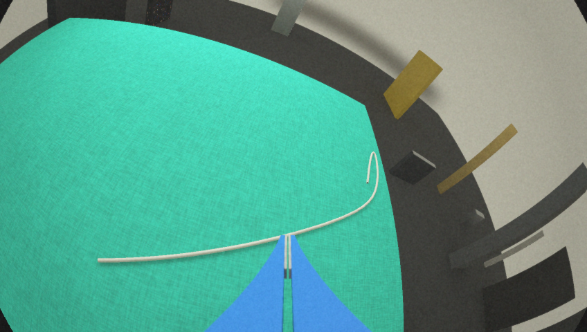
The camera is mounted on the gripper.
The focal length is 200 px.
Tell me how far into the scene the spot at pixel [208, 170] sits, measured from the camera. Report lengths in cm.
Roughly 23.3 centimetres
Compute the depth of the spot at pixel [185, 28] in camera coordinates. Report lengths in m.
Roughly 1.675 metres
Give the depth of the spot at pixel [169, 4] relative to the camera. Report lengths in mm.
Roughly 1524 millimetres
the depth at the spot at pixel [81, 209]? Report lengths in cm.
Roughly 12.9 centimetres
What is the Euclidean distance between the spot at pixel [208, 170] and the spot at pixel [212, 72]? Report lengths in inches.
Roughly 9.1 inches
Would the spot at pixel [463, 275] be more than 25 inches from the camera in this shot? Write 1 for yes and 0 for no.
1
